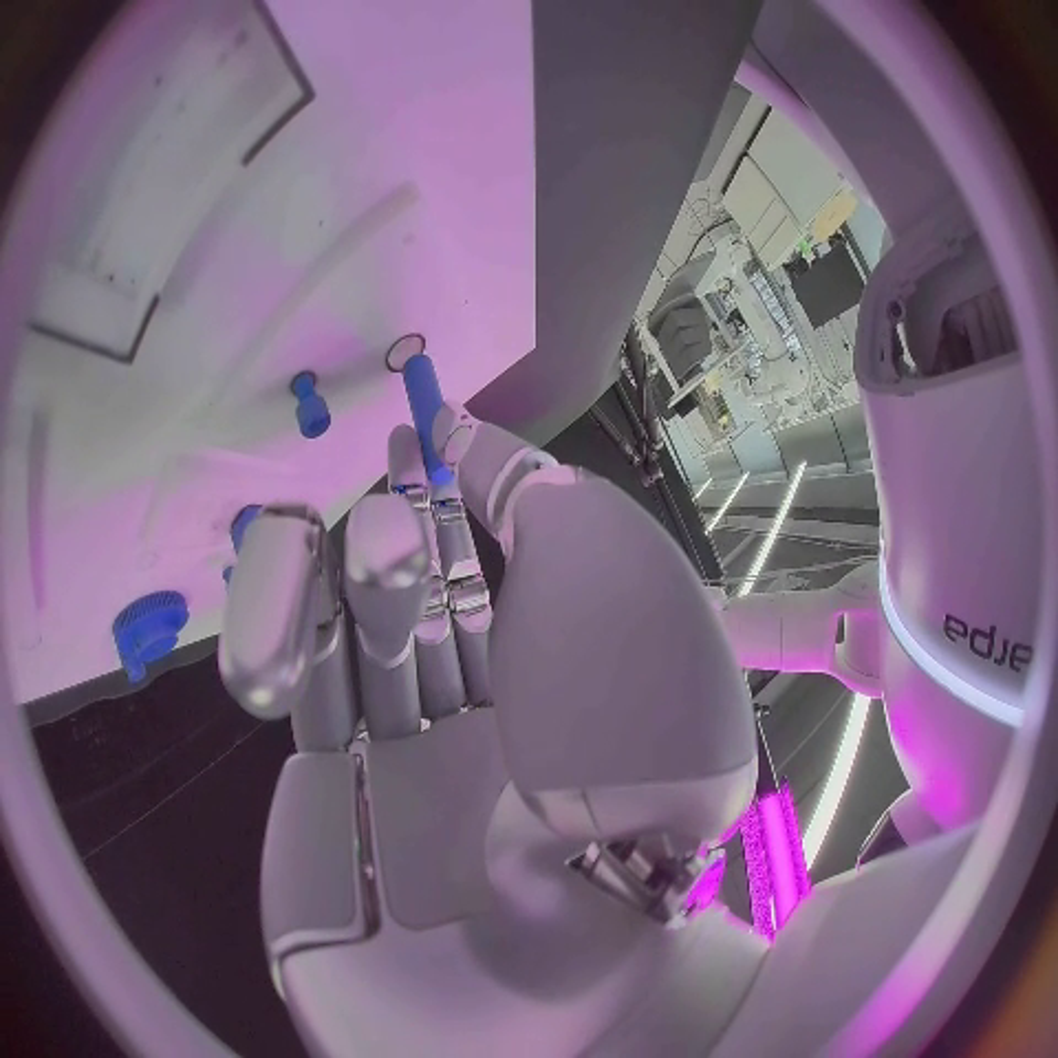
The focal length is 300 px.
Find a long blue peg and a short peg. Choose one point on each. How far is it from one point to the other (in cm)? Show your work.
Long blue peg: pixel (422, 400), depth ≈ 13.2 cm
Short peg: pixel (309, 404), depth ≈ 9.9 cm
Offset across the image ≈ 4.0 cm
Depth offset = 13.2 − 9.9 = 3.3 cm
Distance = √(offset across the image² + depth offset²) = √(4.0² + 3.3²) = 5.2 cm
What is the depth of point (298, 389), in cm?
9.9
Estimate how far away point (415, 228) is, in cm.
8.7
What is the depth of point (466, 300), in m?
0.142
